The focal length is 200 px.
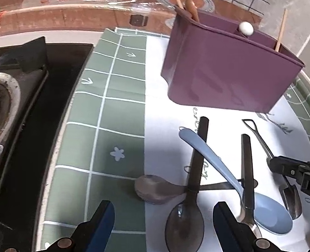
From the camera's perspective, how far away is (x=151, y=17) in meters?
0.340

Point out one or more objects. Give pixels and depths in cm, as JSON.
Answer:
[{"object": "pale blue plastic spoon", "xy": [229, 179], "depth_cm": 18.5}, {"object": "dark translucent spoon", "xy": [189, 205], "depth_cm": 16.1}]

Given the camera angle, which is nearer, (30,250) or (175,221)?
(30,250)

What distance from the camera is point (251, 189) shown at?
18.2 cm

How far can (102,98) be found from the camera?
22.1cm

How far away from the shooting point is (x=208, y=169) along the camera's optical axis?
0.640 feet

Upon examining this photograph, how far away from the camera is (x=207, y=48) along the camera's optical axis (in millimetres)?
187

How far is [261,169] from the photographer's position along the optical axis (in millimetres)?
209

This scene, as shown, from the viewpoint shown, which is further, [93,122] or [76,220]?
[93,122]

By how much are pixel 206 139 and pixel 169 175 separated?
6.8 centimetres

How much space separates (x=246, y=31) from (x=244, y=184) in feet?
0.661

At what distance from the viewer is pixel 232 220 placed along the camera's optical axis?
83 millimetres

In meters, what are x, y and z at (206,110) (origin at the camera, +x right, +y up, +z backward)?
(0.067, 0.022, -0.253)

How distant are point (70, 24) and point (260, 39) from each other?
0.348 m

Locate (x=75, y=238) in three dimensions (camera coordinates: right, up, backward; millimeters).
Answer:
(-36, -48, -71)

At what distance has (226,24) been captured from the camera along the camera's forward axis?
9.41 inches

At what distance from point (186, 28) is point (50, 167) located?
187 mm
